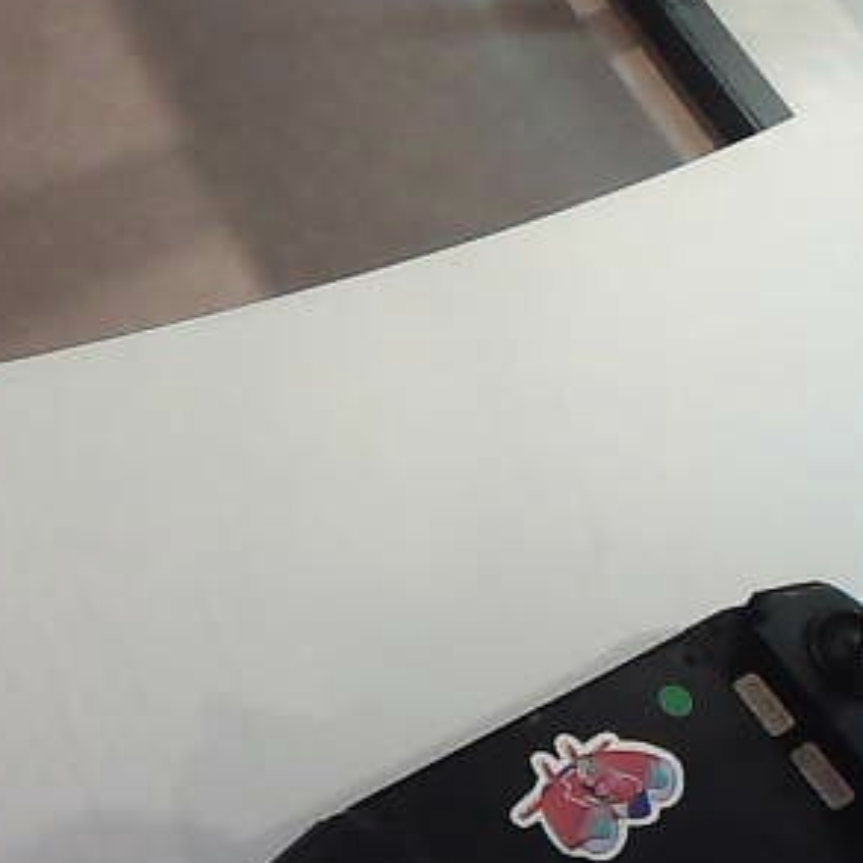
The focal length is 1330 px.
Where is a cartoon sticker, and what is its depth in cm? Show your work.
Pixel: (605, 784)
Edge pixels: (533, 769), (657, 817)
Size in pixels = √((657 − 533)² + (817 − 769)²) = 133 px
Real size ≈ 3.6 cm
Distance from the camera = focal length × real size / size in pixels = 1330 × 3.6 / 133 = 36.0 cm
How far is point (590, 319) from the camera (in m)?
0.50
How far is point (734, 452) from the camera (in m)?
0.48
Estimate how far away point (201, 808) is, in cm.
35.0
